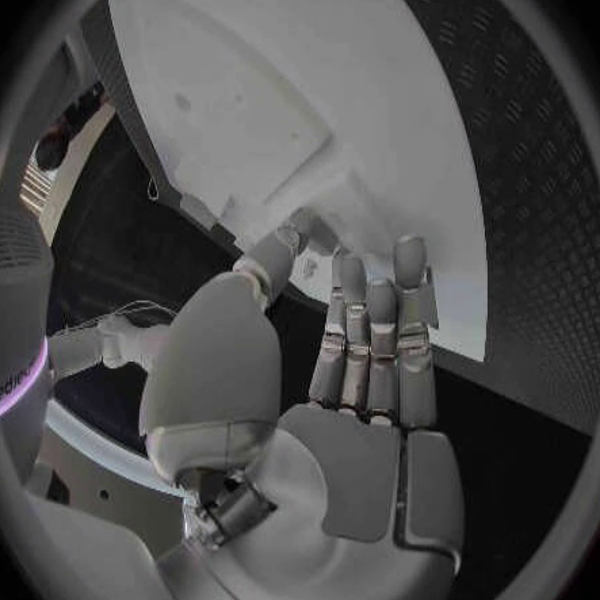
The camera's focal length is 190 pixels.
What distance is point (276, 130) from the camera at? Measure in centimeters. Round it. Tell me briefly.
Answer: Roughly 7cm from the viewpoint.
what is distance between point (259, 149) and point (392, 187)
Measure in centimeters. Round it. Tell me briefly.
Answer: Approximately 8cm.
Is point (316, 251) less than 40cm out from the lens? Answer yes or no.
Answer: yes
Report the depth value at point (339, 191). Measure in centimeters. Round it. Tell me briefly.
Answer: About 9cm.
depth of point (259, 149)
Measure in centimeters. Round it. Tell me briefly.
Answer: 9cm or so.
Measure the straight-line distance from point (276, 130) to point (339, 191). Measure in centimeters. Round it. Tell me briefly.
Answer: Roughly 4cm.
Estimate how far from the lens point (392, 187) is. Measure in centimeters. Round it. Tell me briefly.
Answer: Depth: 8cm.
I'd like the distance from the camera to point (293, 115). Measure in centimeters. Round it. Tell me briefly.
Answer: Looks like 6cm.
